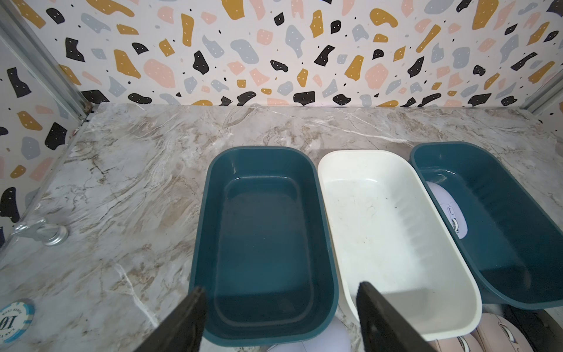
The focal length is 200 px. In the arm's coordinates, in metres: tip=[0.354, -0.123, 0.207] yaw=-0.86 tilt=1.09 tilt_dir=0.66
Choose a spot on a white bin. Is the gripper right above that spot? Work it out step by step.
White bin: pixel (396, 250)
Going straight down, the gripper lands at: (266, 319)
Gap right in the picture ≈ 0.202 m
Gap up in the picture ≈ 0.086 m
Picture right, in the arm's axes = (cos(yaw), sin(yaw)) = (cos(-0.86), sin(-0.86)) = (0.652, -0.758)
Picture up, in the arm's axes = (-sin(yaw), cos(yaw)) = (0.758, 0.652)
Move = gap right × picture right + gap up × picture up = 0.202 × (0.652, -0.758) + 0.086 × (0.758, 0.652) = (0.197, -0.097) m
New position = tip + move = (0.354, -0.123) + (0.197, -0.097) = (0.551, -0.220) m
Length of the move = √(0.197² + (-0.097)²) = 0.220 m
Lined up (within 0.02 m)? 0.220 ≥ 0.02, so no
